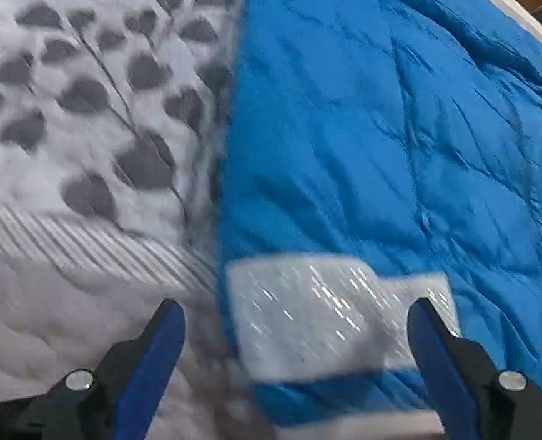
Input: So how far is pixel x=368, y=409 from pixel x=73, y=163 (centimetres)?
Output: 15.1
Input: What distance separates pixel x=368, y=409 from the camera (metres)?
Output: 0.133
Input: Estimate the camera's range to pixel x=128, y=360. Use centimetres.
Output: 8.5
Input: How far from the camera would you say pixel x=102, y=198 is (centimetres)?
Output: 13.6
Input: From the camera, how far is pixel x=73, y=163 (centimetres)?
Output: 13.7
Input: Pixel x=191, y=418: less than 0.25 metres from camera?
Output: yes
